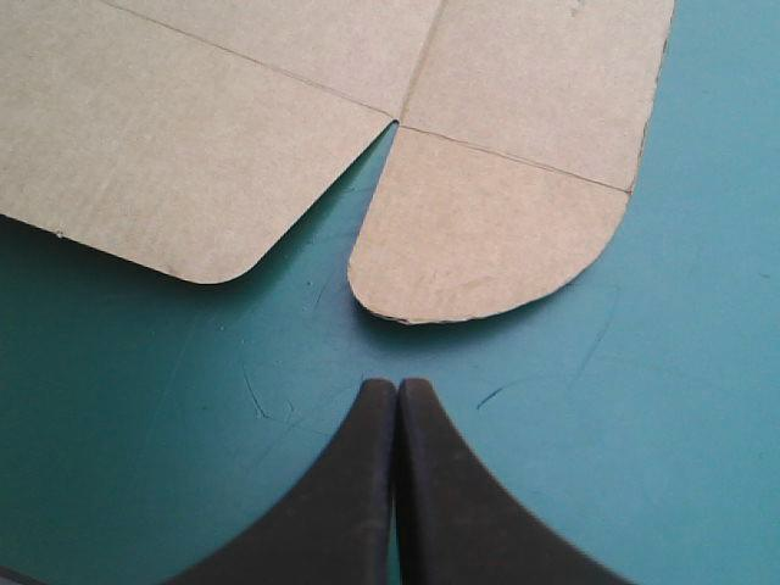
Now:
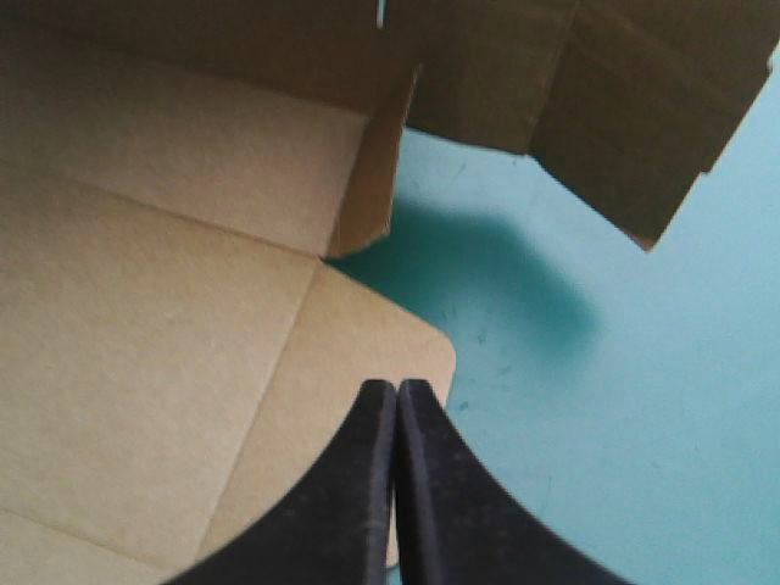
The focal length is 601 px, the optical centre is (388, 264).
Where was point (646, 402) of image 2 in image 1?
[759, 202]
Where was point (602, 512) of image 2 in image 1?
[687, 343]
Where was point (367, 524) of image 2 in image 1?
on the gripper
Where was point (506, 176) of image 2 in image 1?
out of view
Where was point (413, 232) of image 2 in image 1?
out of view
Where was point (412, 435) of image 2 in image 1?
on the gripper
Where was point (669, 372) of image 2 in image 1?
out of view
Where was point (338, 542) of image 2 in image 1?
on the gripper
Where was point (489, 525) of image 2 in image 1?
on the gripper
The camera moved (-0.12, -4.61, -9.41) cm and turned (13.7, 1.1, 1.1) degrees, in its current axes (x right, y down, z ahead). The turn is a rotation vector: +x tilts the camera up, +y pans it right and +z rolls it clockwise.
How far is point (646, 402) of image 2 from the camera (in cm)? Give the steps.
Same point in image 1: (759, 202)
Lens distortion: small
Corrected for the turn = (759, 202) rotated by (-13.7, -1.1, -1.1) degrees = (744, 339)
Disparity in x = 744 - 646 = 98 px
Pixels from centre = 744 - 388 = 356 px
Depth = (focal length * move right - pixels from centre * move ahead) / disparity = (601 * (-0.12) - 356 * (-9.41)) / 98 = (-72.12 - (-3349.96)) / 98 = 3277.84 / 98 = 33.4 cm
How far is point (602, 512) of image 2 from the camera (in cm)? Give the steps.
Same point in image 1: (687, 343)
Lens distortion: small
Corrected for the turn = (687, 343) rotated by (-13.7, -1.1, -1.1) degrees = (694, 489)
Disparity in x = 694 - 602 = 92 px
Pixels from centre = 694 - 388 = 306 px
Depth = (focal length * move right - pixels from centre * move ahead) / disparity = (601 * (-0.12) - 306 * (-9.41)) / 92 = (-72.12 - (-2879.46)) / 92 = 2807.34 / 92 = 30.5 cm
